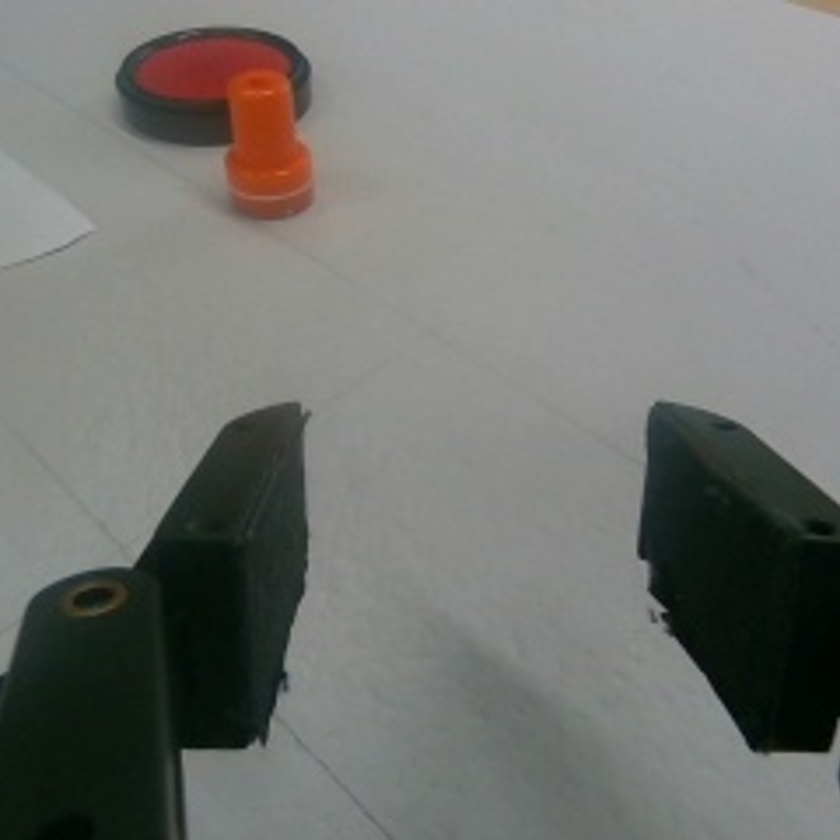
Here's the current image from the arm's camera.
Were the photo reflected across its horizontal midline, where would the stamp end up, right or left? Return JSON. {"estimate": "left"}
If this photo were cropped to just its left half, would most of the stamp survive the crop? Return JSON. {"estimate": "yes"}
